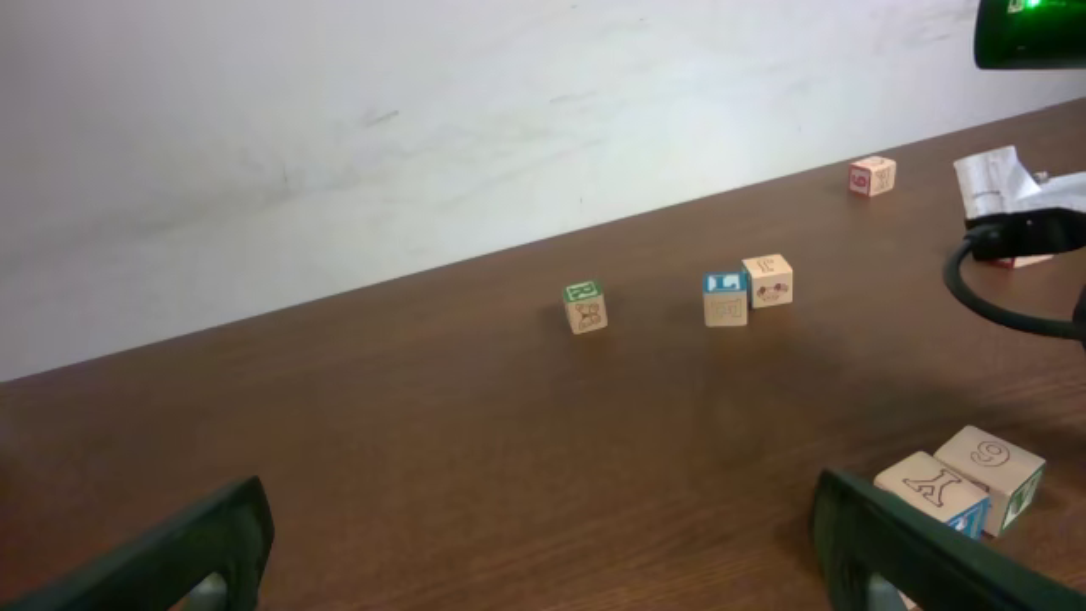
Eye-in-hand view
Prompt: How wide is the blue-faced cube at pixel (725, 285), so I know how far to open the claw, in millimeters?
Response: Just about 30 mm.

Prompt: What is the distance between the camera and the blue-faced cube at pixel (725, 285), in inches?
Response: It's roughly 16.2 in from the lens.

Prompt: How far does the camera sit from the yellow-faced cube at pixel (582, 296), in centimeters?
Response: About 44.5 cm from the camera.

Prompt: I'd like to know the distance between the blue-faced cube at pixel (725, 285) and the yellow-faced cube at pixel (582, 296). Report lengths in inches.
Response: About 4.3 in.

